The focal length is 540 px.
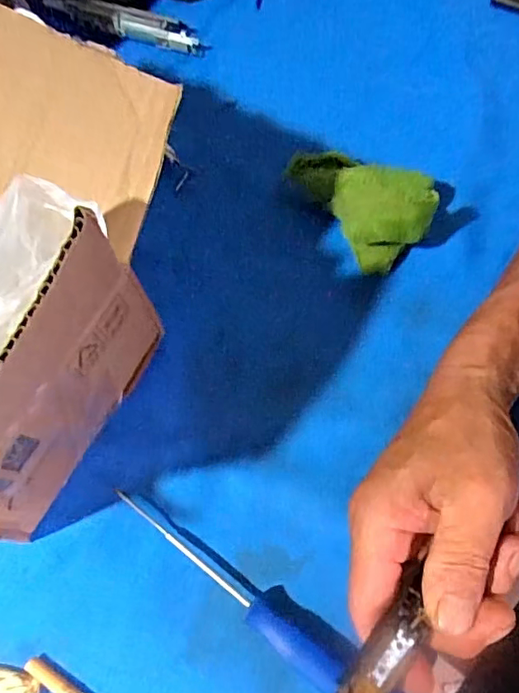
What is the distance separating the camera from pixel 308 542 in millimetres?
301

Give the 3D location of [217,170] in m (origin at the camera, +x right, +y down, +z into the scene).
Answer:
(-0.027, -0.122, 0.406)

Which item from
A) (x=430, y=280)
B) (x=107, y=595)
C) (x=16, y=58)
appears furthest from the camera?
(x=430, y=280)

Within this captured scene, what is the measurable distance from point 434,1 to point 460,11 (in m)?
0.022

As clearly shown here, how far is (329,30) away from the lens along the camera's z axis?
451 millimetres

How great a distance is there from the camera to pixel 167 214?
39.6cm

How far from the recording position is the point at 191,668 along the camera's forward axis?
0.286 m

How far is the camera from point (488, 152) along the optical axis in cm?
39.6

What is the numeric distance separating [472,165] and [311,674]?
349 millimetres

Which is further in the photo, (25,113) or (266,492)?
(266,492)

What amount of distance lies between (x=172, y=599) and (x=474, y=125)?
1.263ft

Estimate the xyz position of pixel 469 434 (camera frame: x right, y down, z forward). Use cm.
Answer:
(9.4, 3.9, 22.9)

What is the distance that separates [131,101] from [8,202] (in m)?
0.076

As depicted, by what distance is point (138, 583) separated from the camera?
1.019ft

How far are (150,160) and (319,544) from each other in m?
0.216

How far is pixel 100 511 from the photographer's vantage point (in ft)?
1.068

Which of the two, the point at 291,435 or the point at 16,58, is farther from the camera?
the point at 291,435

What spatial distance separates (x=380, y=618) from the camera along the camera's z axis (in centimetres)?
22.4

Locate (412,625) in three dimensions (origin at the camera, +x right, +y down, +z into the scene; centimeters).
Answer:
(6.7, 12.1, 21.7)

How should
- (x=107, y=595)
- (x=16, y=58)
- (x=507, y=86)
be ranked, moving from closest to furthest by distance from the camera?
(x=16, y=58), (x=107, y=595), (x=507, y=86)

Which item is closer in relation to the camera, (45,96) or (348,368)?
(45,96)

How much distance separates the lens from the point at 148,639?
297 mm

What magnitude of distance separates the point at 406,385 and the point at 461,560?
0.130 metres
